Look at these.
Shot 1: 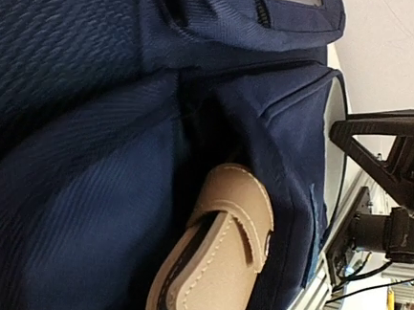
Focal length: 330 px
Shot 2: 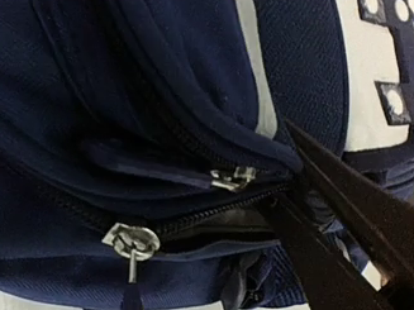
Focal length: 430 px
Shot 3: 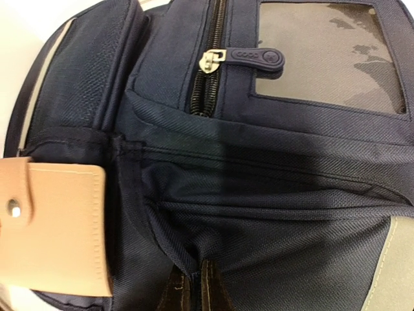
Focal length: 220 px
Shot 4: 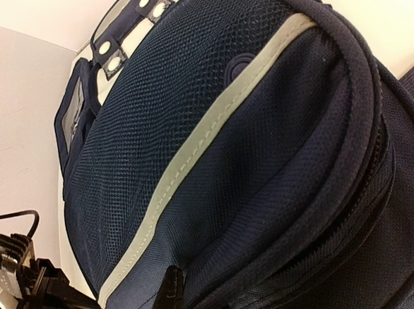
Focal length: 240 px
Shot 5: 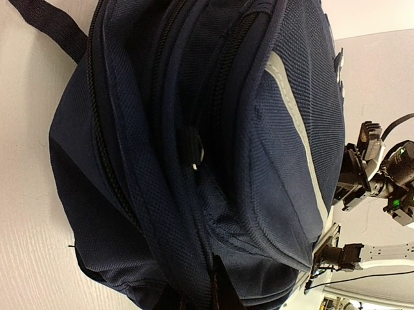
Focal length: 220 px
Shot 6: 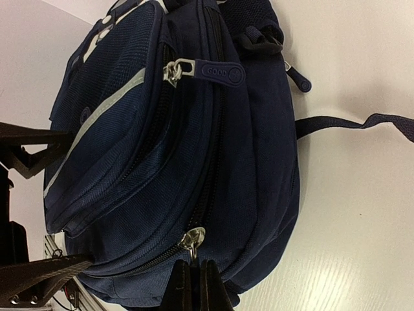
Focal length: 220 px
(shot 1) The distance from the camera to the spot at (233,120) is 108 millimeters.
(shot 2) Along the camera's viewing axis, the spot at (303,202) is 131 millimeters out.
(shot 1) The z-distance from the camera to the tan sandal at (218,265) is 86 millimeters.
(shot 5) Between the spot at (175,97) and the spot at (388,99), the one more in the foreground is the spot at (175,97).
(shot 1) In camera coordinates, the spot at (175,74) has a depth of 100 millimeters.
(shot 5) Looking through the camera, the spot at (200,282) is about 65 millimeters away.
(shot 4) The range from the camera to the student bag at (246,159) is 94 millimeters.
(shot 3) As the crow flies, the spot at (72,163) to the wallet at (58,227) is 37 millimeters.
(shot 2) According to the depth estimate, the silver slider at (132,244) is 103 millimeters from the camera.
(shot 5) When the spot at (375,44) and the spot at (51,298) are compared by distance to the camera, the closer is the spot at (51,298).
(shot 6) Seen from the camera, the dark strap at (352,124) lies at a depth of 175 millimeters.
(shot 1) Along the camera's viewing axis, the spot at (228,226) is 92 millimeters out.
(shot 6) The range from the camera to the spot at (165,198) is 98 millimeters.
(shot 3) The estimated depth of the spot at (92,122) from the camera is 116 millimeters.
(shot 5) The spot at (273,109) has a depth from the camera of 91 millimeters.
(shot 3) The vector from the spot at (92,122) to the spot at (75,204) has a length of 47 millimeters.
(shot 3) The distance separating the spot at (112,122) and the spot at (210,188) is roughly 67 millimeters.
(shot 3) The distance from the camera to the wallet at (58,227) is 96 millimeters.
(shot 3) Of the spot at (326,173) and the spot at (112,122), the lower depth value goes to the spot at (326,173).
